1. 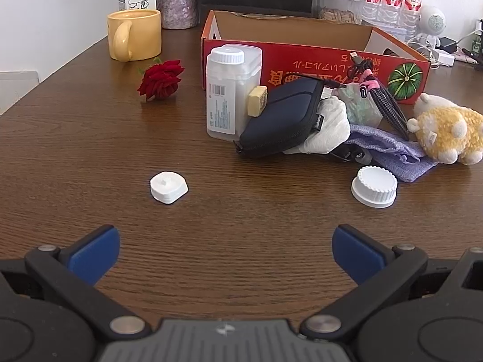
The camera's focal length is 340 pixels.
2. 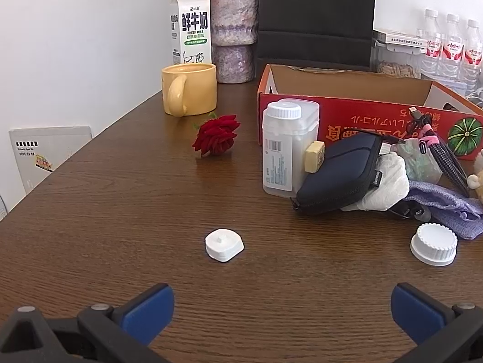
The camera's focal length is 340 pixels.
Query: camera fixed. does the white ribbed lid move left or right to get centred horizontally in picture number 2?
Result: Left
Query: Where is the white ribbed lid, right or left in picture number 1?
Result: Right
